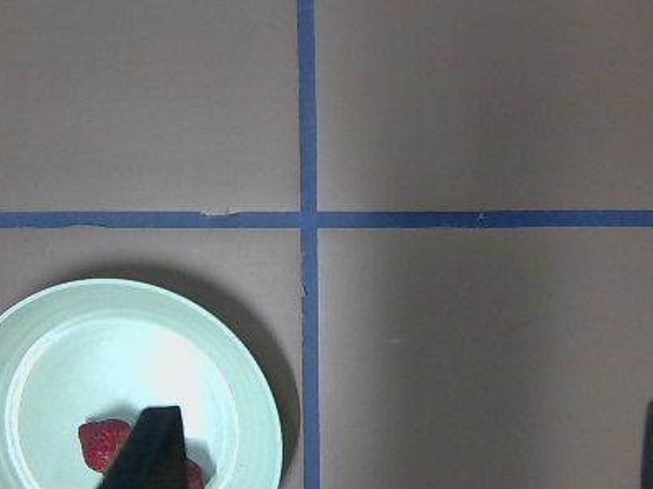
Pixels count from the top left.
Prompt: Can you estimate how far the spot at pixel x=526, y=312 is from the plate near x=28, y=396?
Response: 301 mm

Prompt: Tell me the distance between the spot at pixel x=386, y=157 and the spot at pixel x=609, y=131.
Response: 126 mm

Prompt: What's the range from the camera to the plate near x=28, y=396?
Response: 467 mm

